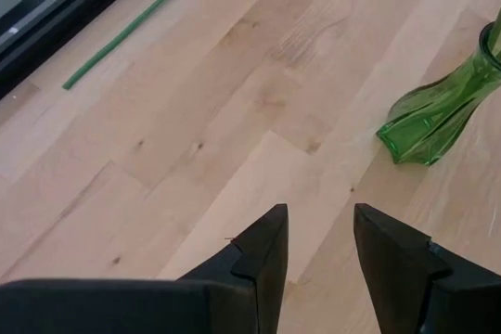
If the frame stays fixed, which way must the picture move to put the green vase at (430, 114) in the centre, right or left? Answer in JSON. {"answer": "left"}
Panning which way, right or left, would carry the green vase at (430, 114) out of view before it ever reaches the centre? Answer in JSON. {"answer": "left"}
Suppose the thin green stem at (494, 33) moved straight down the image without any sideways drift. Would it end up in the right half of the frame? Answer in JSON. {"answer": "yes"}
